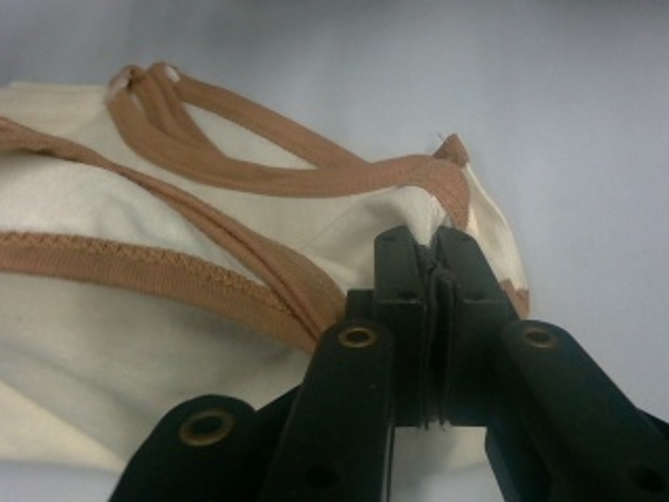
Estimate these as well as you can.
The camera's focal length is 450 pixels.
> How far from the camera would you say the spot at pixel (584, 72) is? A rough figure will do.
17cm
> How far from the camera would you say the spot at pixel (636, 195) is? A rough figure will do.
15cm
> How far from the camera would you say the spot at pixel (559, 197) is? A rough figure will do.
15cm
